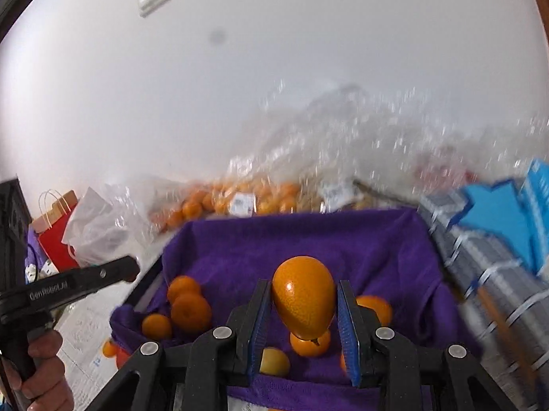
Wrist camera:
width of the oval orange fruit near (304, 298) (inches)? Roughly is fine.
1 in
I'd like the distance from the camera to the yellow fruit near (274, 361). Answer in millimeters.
158 mm
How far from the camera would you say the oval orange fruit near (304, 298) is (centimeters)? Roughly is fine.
10 cm
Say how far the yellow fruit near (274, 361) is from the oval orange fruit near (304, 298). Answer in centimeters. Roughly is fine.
9 cm
